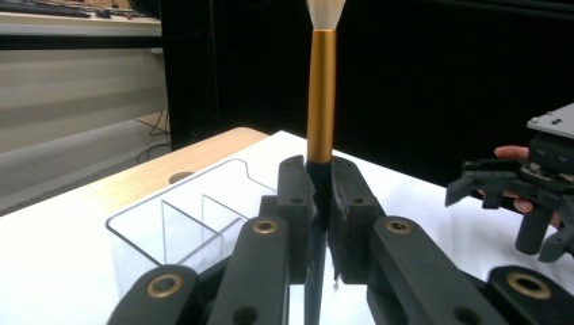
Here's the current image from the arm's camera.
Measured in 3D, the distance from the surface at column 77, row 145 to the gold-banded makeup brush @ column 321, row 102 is 77.6 inches.
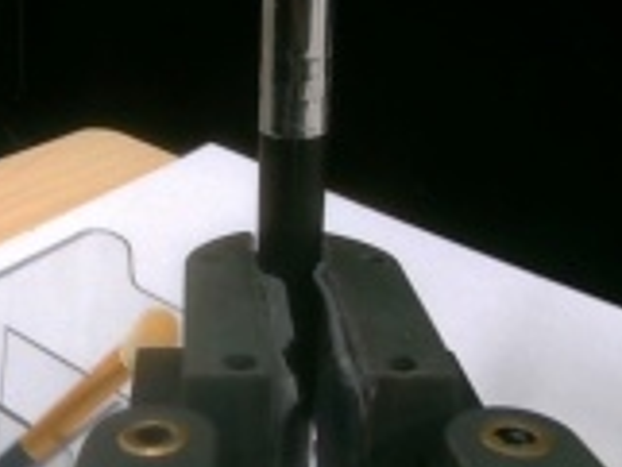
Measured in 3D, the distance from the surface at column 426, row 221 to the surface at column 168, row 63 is 18.7 inches.
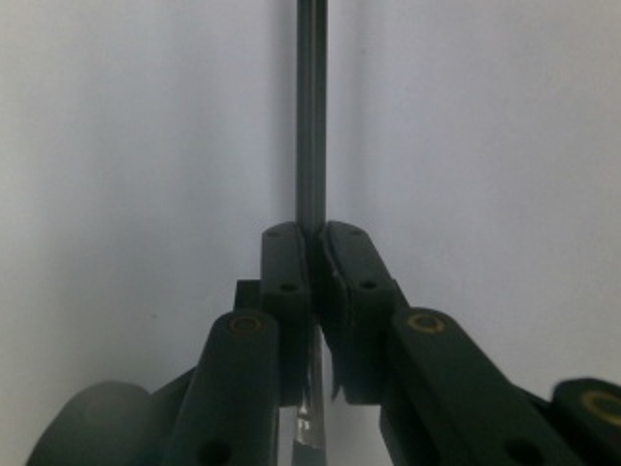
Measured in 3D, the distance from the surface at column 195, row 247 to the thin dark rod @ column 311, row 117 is 2.1 inches.
